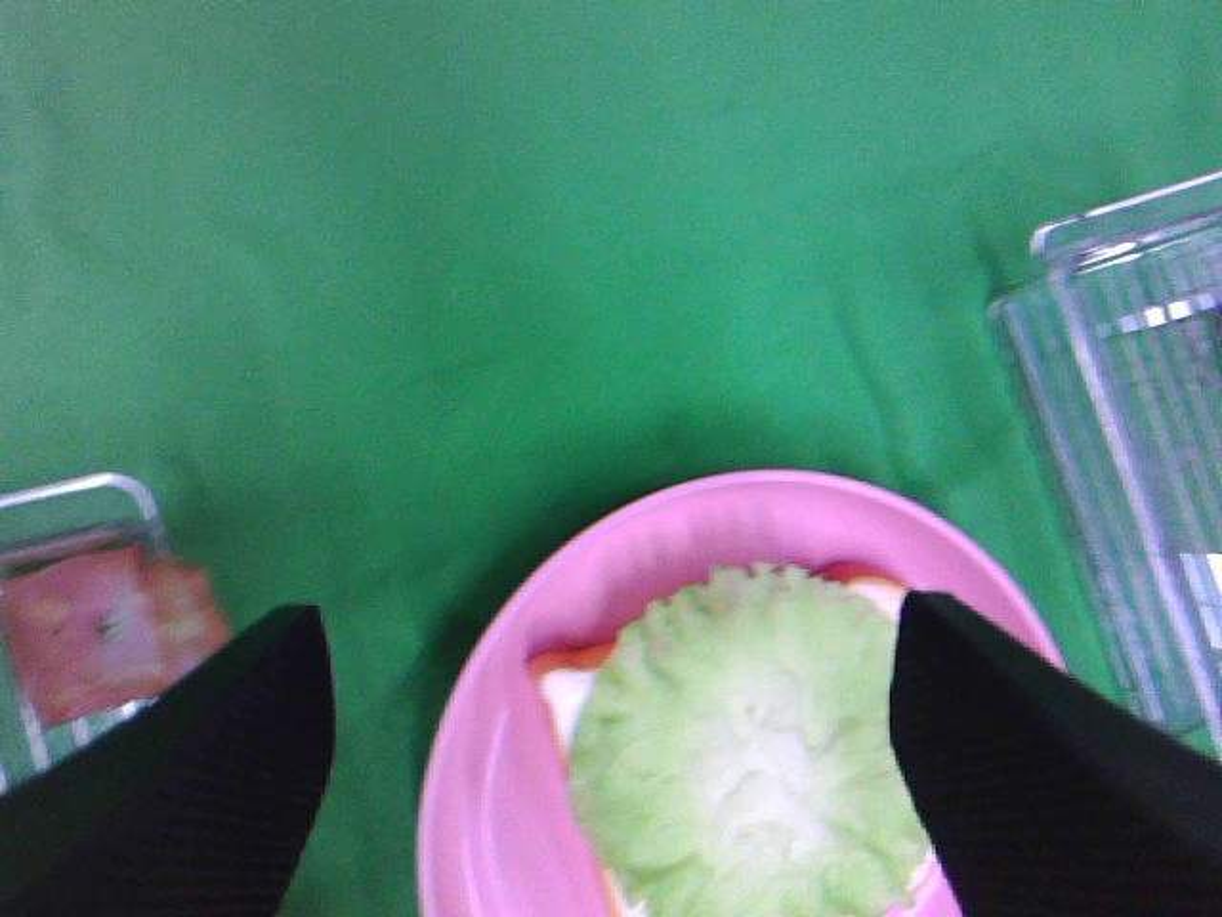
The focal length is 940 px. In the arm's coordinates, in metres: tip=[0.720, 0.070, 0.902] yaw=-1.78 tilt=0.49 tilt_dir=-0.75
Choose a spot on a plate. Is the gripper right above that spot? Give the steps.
Plate: at (503, 851)
Spot straight below the gripper: (444, 547)
Gap right in the picture ~ 0.018 m
Gap up in the picture ~ -0.086 m
Picture right, in the arm's axes = (cos(yaw), sin(yaw)) = (cos(-1.78), sin(-1.78)) = (-0.208, -0.978)
Picture up, in the arm's axes = (-sin(yaw), cos(yaw)) = (0.978, -0.208)
Move = gap right * picture right + gap up * picture up = 0.018 * (-0.208, -0.978) + (-0.086) * (0.978, -0.208) = (-0.088, 0.000) m
New position = tip + move = (0.720, 0.070) + (-0.088, 0.000) = (0.632, 0.070) m
Distance to move = sqrt((-0.088)**2 + 0.000**2) = 0.088 m
Lined up (within 0.02 m)? 0.088 >= 0.02, so no
